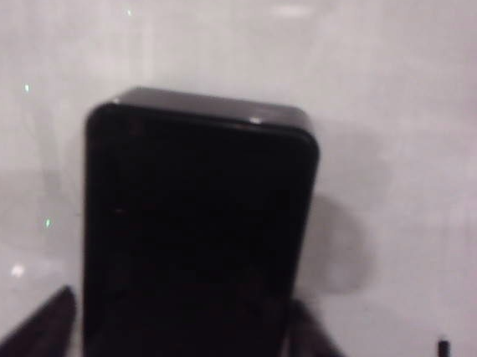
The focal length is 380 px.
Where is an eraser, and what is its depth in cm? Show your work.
Pixel: (197, 223)
Edges: (84, 222), (306, 222)
Apparent span = 306 - 84 = 222 px
Real span ~ 5.9 cm
Distance from the camera = focal length * real span / apparent span = 380 * 5.9 / 222 = 10.1 cm
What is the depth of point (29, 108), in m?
0.112
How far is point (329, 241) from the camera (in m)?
0.114
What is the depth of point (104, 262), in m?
0.107
